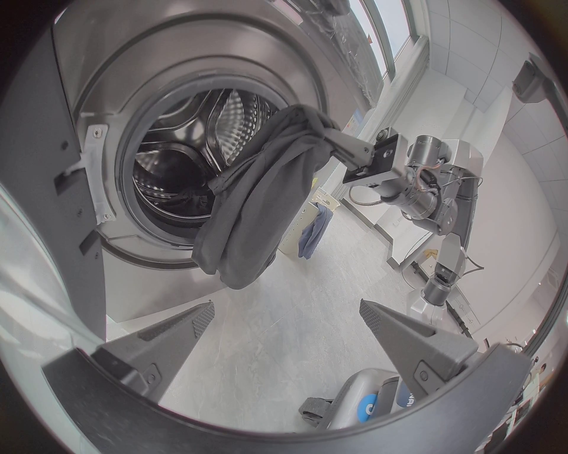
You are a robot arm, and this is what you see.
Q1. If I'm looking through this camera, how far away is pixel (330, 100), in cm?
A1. 22.3 cm

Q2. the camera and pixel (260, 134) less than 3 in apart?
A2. no

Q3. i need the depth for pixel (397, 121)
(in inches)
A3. 62.6 in

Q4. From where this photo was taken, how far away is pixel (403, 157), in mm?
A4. 126 mm

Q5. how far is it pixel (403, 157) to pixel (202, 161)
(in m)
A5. 0.526 m

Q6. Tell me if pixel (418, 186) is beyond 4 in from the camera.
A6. yes

